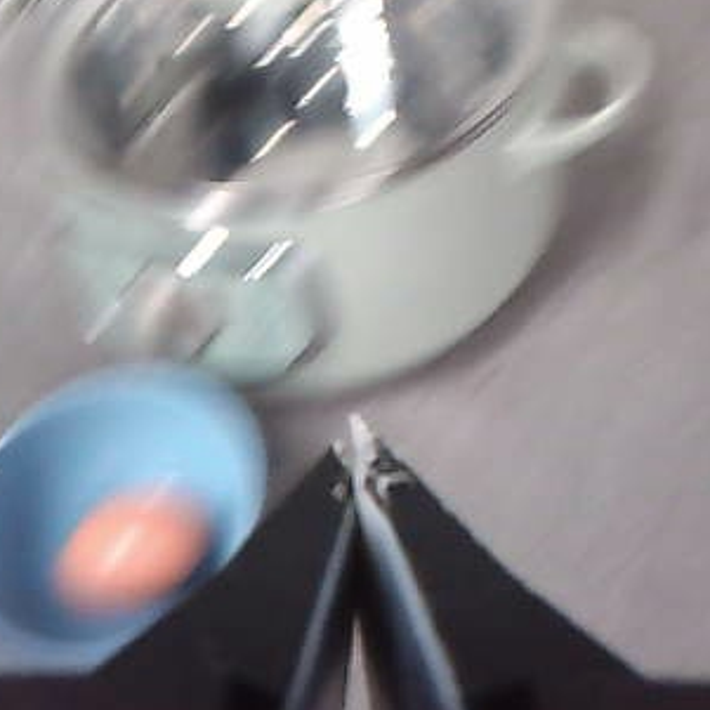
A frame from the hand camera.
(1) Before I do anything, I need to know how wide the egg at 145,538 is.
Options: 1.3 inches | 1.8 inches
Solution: 1.8 inches
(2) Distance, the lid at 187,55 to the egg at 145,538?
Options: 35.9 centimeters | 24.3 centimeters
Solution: 24.3 centimeters
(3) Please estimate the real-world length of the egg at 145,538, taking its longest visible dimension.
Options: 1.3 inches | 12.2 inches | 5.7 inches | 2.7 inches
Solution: 2.7 inches
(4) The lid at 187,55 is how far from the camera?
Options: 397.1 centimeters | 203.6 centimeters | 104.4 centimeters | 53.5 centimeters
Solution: 53.5 centimeters
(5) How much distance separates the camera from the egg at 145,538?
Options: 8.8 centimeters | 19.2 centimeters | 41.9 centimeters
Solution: 41.9 centimeters
